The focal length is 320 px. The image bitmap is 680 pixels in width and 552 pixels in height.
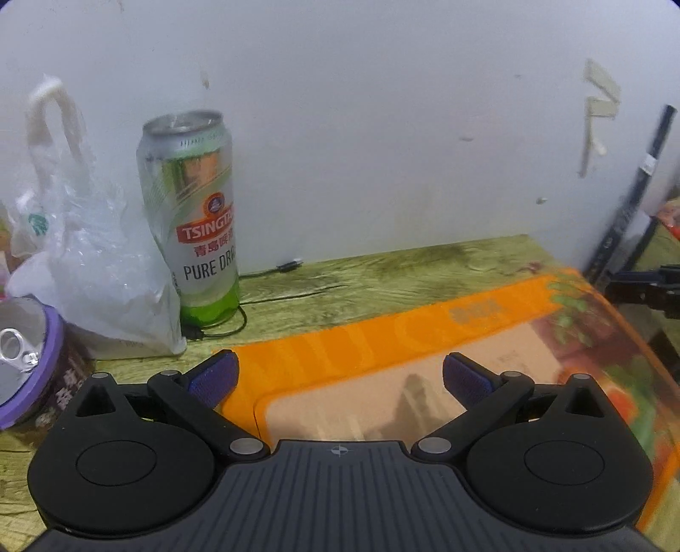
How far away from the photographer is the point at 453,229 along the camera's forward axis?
1.305 feet

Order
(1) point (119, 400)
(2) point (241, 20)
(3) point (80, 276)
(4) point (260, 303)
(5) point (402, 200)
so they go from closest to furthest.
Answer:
1. (1) point (119, 400)
2. (3) point (80, 276)
3. (2) point (241, 20)
4. (4) point (260, 303)
5. (5) point (402, 200)

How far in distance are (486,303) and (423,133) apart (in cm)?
17.3

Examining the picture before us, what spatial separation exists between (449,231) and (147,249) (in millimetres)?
346

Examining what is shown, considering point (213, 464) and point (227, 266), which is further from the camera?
point (227, 266)

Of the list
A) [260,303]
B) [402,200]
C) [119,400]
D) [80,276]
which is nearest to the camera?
[119,400]

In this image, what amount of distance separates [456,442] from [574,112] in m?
0.510

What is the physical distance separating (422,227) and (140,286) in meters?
0.308

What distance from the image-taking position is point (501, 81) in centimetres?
26.7

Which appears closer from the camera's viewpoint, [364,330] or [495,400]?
[495,400]

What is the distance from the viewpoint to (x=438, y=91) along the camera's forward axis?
0.256 m

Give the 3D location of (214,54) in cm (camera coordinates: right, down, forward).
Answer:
(-8.9, -15.9, 17.1)

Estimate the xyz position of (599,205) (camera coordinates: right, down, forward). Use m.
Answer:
(0.603, -0.172, 0.547)

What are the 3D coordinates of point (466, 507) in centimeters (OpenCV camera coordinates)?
(2.2, 4.0, 4.2)

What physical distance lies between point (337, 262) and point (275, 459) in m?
0.299

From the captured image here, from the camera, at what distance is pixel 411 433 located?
0.516 feet

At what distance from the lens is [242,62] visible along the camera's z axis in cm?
18.4

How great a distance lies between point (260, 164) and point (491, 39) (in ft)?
0.870

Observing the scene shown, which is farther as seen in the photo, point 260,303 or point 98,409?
point 260,303

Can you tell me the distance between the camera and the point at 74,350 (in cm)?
16.0

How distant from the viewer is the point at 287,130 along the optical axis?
0.236 meters

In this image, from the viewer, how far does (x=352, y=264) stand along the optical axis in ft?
1.150

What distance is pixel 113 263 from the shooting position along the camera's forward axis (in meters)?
0.152
